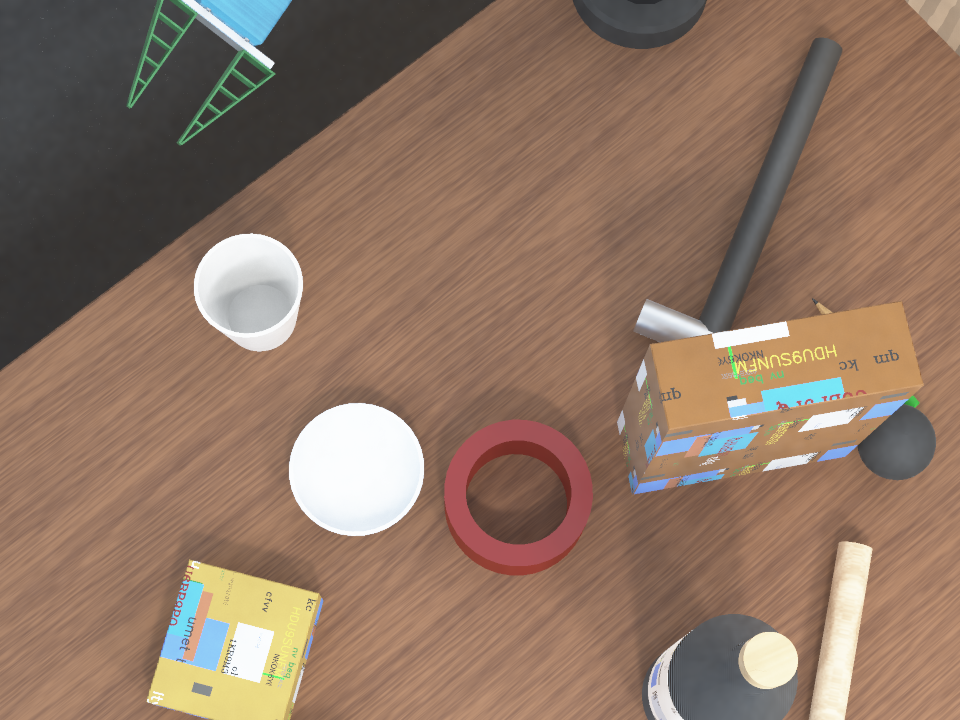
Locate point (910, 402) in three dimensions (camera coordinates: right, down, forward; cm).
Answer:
(32.5, 3.2, 125.6)

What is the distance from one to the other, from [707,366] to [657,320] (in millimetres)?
211

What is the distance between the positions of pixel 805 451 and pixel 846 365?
166 mm

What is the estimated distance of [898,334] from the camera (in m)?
1.052

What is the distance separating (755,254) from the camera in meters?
1.272

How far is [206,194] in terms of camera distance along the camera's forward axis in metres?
1.737

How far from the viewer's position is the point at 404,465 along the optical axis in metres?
1.237

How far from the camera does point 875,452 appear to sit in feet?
3.971

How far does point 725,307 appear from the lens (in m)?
1.258

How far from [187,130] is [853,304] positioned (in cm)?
52.1

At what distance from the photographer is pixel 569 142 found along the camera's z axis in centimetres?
131.8

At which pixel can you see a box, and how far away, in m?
(235, 646), 1.167 m

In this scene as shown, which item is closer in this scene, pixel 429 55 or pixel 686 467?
pixel 686 467

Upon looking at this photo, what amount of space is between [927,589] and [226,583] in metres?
0.512

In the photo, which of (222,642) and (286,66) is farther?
(286,66)

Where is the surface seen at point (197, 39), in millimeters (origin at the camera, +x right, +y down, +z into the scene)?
(-246, -279, 1452)

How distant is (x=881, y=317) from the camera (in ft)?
3.461

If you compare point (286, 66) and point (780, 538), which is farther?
point (286, 66)
